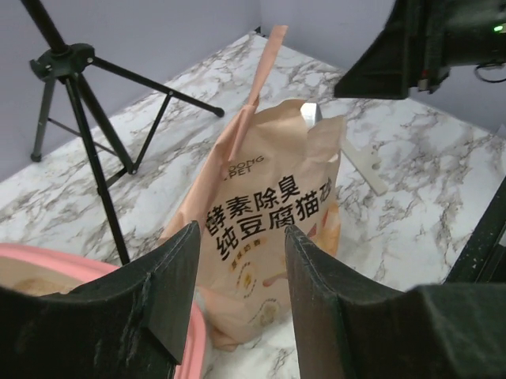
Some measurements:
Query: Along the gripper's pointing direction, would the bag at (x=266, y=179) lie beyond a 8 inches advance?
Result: no
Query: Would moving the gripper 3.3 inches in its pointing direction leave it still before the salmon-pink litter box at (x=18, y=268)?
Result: yes
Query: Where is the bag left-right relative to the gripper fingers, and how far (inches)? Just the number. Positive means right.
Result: 0.6
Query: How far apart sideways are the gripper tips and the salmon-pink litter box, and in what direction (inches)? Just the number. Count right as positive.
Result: -12.6
